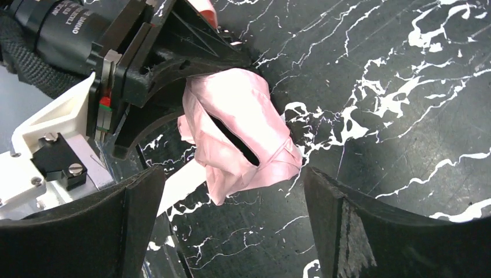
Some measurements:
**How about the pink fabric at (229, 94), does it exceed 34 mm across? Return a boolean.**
true

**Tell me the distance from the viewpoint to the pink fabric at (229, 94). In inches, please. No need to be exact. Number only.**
8

